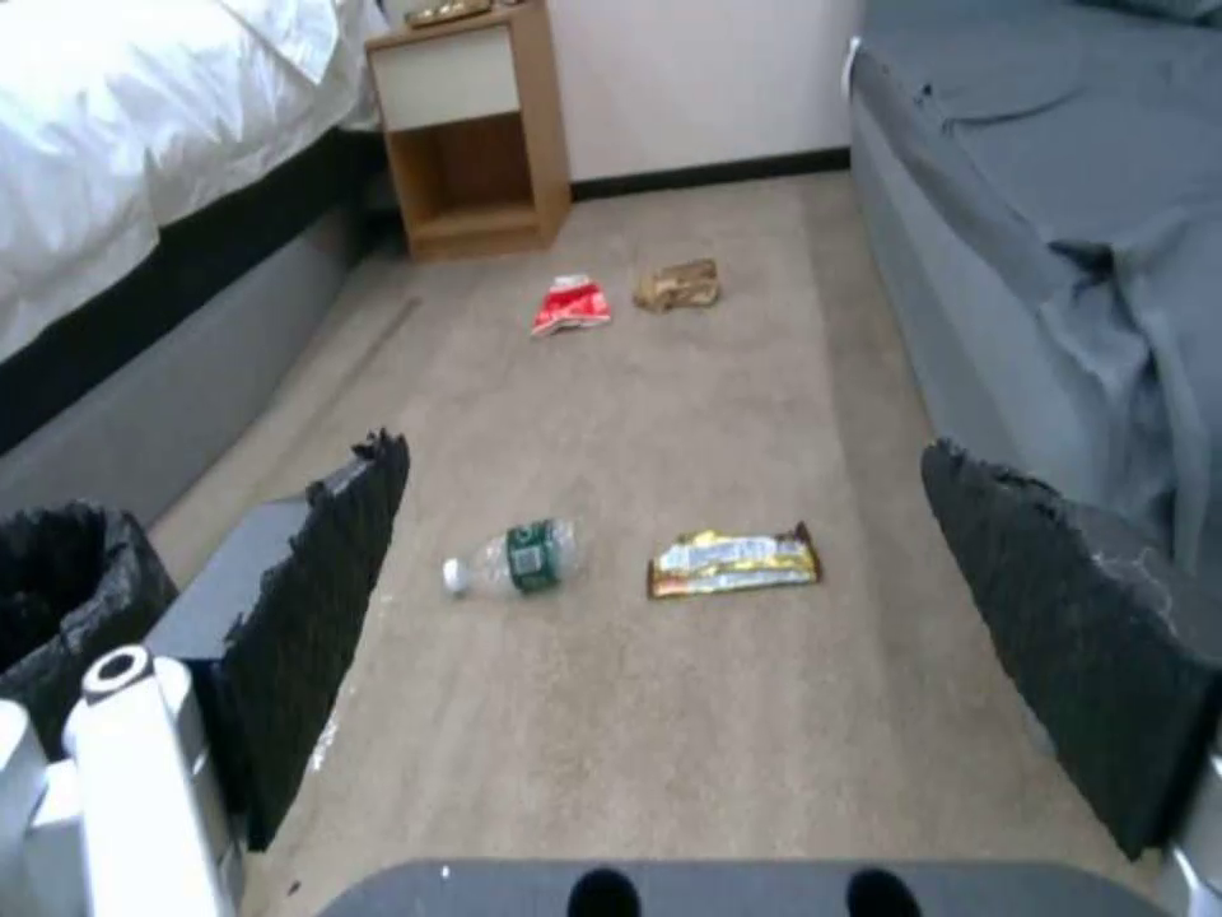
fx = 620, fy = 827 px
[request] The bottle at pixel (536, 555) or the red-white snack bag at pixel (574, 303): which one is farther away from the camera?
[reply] The red-white snack bag
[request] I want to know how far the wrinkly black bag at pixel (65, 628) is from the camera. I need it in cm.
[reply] Around 42.0 centimeters
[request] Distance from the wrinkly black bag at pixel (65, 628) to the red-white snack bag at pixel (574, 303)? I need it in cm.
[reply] Around 100.7 centimeters
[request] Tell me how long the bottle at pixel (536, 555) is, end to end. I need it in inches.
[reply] Around 6.9 inches
